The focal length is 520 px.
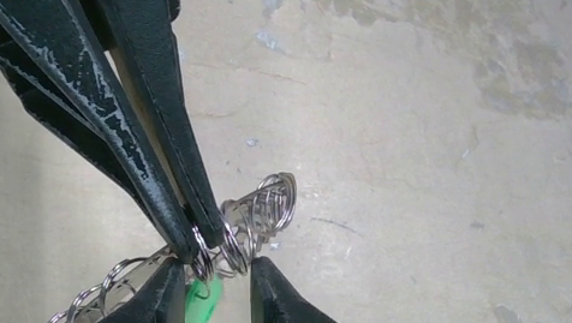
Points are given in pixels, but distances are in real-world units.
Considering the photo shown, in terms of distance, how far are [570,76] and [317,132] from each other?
0.723 feet

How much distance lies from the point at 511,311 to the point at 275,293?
268 mm

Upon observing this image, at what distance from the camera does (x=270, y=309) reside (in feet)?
0.329

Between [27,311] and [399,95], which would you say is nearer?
[27,311]

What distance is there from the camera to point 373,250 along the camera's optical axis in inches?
12.80

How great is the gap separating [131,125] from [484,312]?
27.5 cm

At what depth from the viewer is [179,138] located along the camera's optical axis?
0.413 feet

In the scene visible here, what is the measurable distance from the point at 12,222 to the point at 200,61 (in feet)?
0.534

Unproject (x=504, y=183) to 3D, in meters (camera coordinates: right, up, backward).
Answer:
(0.147, -0.016, -0.374)

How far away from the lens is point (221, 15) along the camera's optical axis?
386mm

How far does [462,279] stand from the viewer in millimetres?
330

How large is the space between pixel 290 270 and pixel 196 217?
0.596 feet

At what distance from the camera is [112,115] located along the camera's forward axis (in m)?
0.117

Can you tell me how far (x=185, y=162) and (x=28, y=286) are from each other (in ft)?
0.622

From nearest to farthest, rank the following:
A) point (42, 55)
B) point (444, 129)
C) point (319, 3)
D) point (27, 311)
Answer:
point (42, 55), point (27, 311), point (444, 129), point (319, 3)

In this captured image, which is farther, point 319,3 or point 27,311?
point 319,3

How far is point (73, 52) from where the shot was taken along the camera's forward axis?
0.111 metres

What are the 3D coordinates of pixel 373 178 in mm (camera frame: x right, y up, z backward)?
(55, -12, -350)

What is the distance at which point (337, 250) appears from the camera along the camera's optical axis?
1.046ft

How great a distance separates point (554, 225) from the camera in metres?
0.367

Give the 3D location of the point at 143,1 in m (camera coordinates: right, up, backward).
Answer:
(-0.032, 0.035, -0.117)

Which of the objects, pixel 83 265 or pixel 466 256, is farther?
pixel 466 256

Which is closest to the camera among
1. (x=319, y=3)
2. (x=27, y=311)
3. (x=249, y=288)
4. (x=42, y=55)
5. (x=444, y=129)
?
(x=42, y=55)
